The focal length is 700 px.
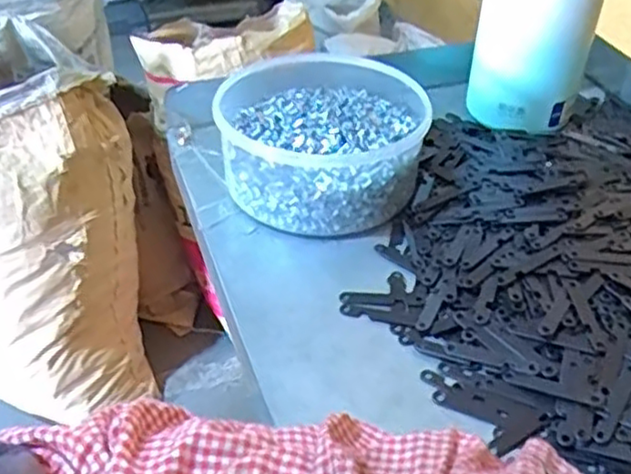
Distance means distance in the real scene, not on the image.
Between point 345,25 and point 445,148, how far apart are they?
1.698 meters

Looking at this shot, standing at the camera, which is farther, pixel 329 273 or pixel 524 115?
pixel 524 115

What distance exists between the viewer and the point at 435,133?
22.61 inches

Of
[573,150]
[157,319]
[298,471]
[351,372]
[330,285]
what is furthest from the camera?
[157,319]

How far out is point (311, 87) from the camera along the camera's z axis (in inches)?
22.01

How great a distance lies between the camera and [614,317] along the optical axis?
39.2cm

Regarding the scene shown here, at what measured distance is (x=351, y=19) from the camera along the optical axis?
216.7 centimetres

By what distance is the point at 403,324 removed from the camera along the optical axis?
41.6 cm

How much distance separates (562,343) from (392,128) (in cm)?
20.0

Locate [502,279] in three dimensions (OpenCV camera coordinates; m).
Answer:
(0.114, 0.026, 0.424)

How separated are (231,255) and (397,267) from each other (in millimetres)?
111

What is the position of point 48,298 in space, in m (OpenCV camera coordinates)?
(-0.447, 0.103, 1.196)

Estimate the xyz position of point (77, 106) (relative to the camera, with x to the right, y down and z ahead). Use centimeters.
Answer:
(-41.4, -22.8, 124.3)

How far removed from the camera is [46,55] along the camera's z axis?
1358 mm

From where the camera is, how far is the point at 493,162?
1.742ft

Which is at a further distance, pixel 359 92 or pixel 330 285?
pixel 359 92

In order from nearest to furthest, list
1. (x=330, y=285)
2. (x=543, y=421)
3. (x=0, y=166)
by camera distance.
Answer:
(x=543, y=421), (x=330, y=285), (x=0, y=166)

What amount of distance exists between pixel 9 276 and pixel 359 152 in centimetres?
88.2

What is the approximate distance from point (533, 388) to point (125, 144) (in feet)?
3.415

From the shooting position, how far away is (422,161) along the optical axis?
54.0 centimetres

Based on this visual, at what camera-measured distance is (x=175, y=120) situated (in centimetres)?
58.9

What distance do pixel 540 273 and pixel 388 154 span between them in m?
0.125

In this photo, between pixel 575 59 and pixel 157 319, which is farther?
pixel 157 319
